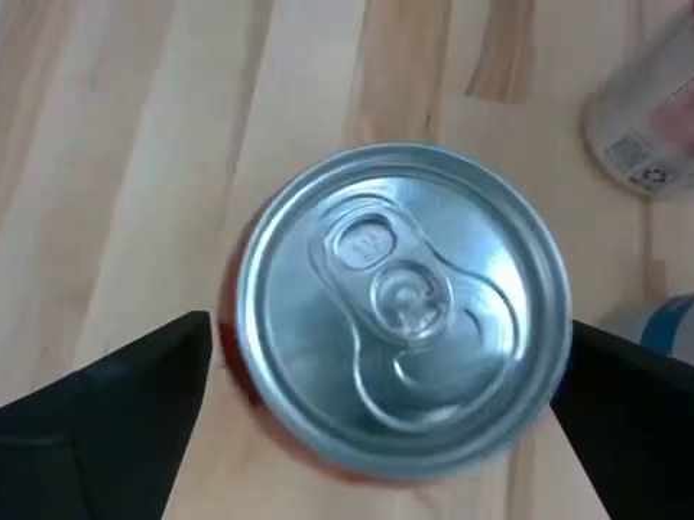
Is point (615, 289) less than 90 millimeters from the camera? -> No.
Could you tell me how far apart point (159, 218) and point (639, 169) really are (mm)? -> About 205 millimeters apart.
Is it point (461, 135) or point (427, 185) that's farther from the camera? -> That's point (461, 135).
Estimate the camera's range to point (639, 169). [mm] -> It's roughly 200 millimeters from the lens.
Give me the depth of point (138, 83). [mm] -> Somewhere near 210 millimeters.
